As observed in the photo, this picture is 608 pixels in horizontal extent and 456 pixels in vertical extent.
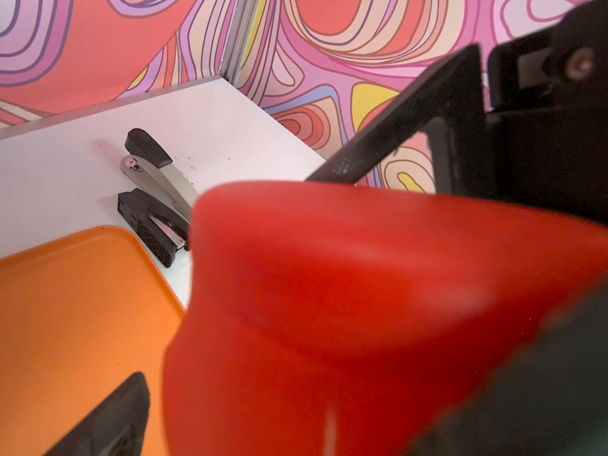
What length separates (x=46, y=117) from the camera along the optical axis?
1.371ft

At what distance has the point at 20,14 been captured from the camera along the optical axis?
32.8 cm

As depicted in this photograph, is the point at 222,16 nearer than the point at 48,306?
No

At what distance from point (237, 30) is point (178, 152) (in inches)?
14.86

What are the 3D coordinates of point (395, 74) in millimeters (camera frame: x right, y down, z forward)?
(177, -284, 591)

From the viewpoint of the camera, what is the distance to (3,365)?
235 millimetres

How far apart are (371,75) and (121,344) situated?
60.8 centimetres

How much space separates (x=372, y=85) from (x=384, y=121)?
23.58 inches

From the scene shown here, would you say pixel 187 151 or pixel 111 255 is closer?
pixel 111 255

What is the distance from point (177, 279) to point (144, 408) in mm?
291

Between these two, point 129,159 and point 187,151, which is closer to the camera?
point 129,159

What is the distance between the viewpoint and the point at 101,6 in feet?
1.316

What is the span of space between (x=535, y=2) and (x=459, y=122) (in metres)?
0.561

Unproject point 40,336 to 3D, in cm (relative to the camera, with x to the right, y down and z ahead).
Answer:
(-24.4, 9.4, 25.7)

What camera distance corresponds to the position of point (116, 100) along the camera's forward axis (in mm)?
505

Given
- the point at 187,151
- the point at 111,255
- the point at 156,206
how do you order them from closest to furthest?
the point at 111,255
the point at 156,206
the point at 187,151

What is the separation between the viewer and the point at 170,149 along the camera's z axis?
18.74 inches

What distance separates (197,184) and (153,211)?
11.1 centimetres

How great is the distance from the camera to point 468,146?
0.096m

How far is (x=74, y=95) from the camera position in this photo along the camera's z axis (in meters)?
0.441

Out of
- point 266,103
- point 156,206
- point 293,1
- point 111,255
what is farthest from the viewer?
point 266,103

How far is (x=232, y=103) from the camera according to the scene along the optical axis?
646 mm

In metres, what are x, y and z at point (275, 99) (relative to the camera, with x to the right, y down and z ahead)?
(-0.073, -0.304, 0.734)
